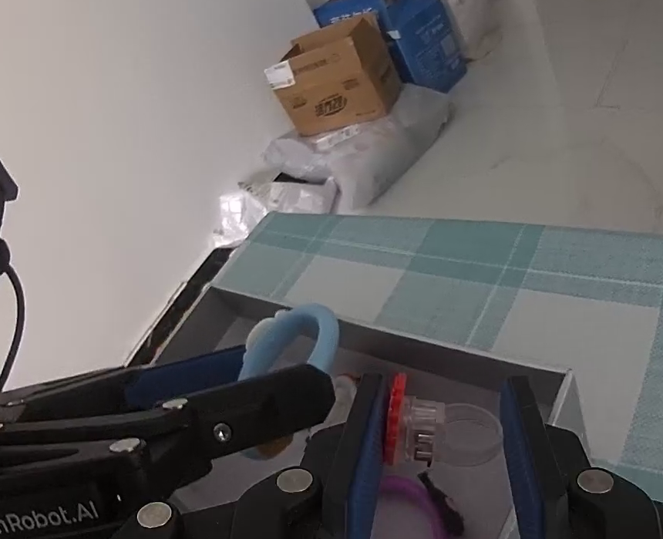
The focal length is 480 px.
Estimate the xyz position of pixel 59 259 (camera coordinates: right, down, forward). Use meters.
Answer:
(-0.608, -0.020, 0.927)

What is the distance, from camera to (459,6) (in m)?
1.251

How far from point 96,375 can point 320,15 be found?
1316 mm

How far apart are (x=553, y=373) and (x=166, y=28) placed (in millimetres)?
1138

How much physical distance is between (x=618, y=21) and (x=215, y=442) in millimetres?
1676

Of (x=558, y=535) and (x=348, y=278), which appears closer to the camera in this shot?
(x=558, y=535)

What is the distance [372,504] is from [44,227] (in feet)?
3.409

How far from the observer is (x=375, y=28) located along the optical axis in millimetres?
1078

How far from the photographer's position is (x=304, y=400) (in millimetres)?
130

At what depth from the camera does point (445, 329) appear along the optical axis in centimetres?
22.5

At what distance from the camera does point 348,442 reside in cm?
9.0

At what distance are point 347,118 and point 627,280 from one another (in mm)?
1009

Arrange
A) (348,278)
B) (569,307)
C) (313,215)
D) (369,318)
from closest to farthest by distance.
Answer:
(569,307), (369,318), (348,278), (313,215)

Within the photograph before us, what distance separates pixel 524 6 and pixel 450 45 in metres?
0.644

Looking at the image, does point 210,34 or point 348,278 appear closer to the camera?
point 348,278

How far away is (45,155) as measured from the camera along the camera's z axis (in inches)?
33.99

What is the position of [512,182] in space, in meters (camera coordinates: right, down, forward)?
(0.366, -0.181, 0.914)

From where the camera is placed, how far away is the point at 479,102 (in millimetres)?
1196

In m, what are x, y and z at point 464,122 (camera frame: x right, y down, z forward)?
(0.334, -0.385, 1.159)

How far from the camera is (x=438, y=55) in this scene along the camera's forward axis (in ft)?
4.064

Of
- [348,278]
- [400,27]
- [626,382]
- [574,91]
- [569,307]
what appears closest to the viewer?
[626,382]

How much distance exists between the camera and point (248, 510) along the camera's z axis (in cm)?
7.3

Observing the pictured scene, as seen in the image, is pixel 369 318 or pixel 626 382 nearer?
pixel 626 382
